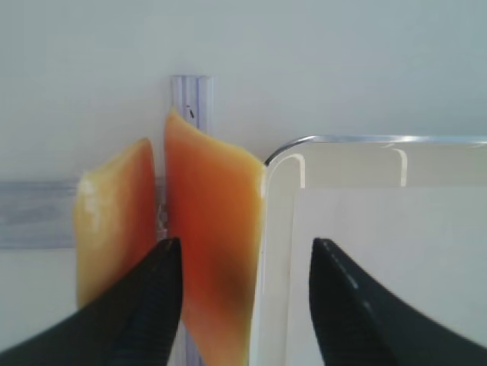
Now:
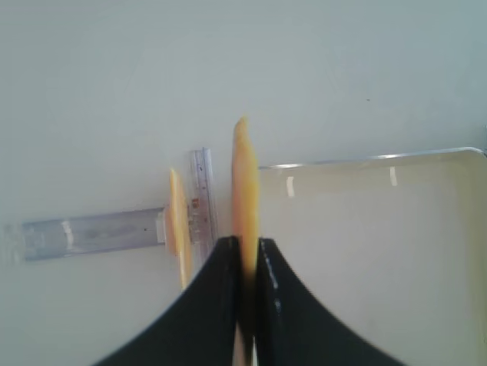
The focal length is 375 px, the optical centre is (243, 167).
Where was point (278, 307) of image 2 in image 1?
on the gripper
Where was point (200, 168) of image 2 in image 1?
[191, 113]
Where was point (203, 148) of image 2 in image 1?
[200, 77]
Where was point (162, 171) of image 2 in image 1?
[113, 111]
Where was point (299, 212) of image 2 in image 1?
[363, 215]
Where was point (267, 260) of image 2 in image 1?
on the gripper
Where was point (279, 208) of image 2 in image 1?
[329, 205]
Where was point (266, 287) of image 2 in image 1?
on the gripper
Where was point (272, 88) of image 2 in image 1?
out of view
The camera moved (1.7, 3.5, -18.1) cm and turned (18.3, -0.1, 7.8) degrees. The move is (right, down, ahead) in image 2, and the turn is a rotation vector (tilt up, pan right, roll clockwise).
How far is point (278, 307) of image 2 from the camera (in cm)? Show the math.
In image 1: it moves with the camera, so can't triangulate
Depth: about 7.8 cm
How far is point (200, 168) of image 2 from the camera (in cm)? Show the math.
In image 1: (191, 113)
Lens distortion: small
Without the rotation = (191, 113) rotated by (-18.3, 0.1, -7.8) degrees = (193, 241)
Shift in y = 241 - 168 = 73 px
Pixels from centre = 241 - 167 = 74 px
Depth = (focal length * move down - pixels from centre * move ahead) / shift = (375 * 3.5 - 74 * (-18.1)) / 73 = (1312.5 - (-1339.4)) / 73 = 2651.9 / 73 = 36.3 cm
